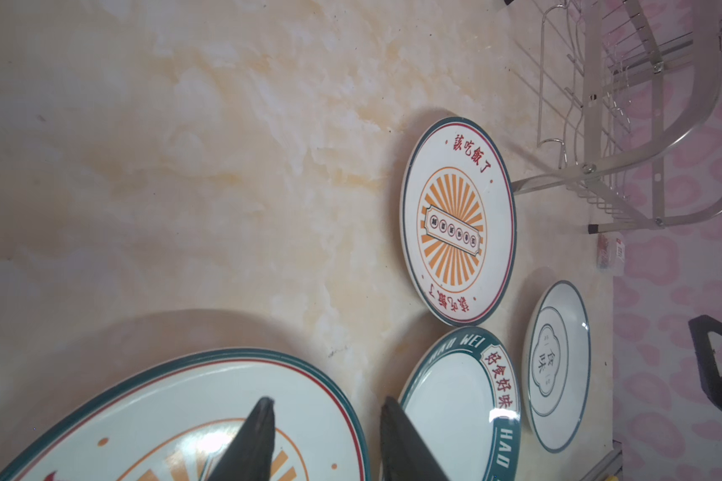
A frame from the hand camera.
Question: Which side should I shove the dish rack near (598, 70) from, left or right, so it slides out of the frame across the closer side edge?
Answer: left

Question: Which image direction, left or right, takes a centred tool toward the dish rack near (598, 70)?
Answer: right

